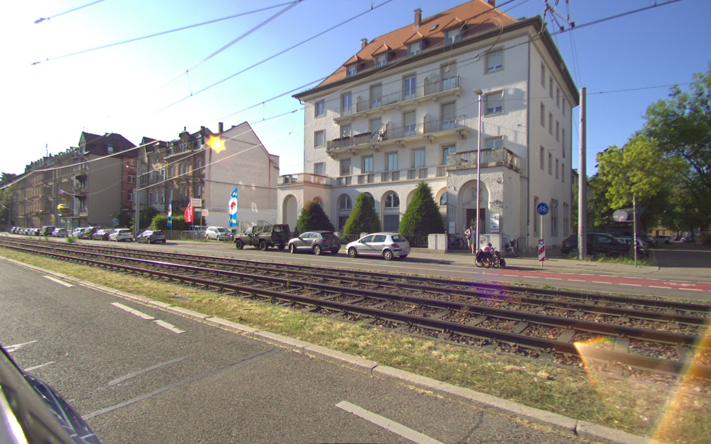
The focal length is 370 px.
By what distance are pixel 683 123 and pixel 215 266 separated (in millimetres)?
42612

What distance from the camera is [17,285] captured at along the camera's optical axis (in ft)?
30.3

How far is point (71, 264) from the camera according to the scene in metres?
13.9

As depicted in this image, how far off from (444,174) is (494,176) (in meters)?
6.84

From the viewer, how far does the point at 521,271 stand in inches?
613

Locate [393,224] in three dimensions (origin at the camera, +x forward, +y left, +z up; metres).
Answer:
(33.68, -3.92, -0.27)

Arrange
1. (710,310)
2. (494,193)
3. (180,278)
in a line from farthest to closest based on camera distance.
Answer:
1. (494,193)
2. (180,278)
3. (710,310)

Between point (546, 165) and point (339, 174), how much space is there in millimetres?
19056

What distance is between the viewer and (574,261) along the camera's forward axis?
2061cm

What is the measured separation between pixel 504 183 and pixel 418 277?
15047 mm

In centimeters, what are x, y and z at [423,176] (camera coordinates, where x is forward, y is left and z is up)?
(3175, -633, 370)

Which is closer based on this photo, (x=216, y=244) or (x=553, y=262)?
(x=553, y=262)

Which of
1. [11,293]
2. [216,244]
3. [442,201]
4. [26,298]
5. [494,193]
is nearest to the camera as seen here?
[26,298]

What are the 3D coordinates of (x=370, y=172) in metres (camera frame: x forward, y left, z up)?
(37.60, -2.06, 4.80)

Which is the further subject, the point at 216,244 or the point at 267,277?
the point at 216,244

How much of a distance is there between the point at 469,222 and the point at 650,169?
33.5 feet

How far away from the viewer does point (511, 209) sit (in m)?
25.1

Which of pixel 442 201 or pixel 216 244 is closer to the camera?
pixel 442 201

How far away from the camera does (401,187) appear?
32835 millimetres

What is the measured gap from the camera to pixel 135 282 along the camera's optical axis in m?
9.66

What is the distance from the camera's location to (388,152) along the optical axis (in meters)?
34.0

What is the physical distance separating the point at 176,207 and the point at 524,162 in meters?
49.6

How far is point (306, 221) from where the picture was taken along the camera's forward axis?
32692 millimetres
